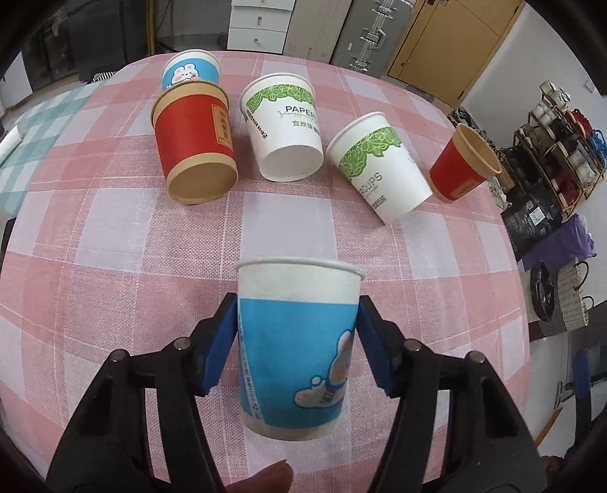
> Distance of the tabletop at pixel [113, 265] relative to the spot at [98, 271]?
1.7 cm
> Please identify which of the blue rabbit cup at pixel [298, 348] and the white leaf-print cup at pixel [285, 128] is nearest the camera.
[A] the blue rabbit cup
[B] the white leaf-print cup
[A]
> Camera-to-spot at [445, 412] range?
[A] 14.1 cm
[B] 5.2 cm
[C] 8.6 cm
[A]
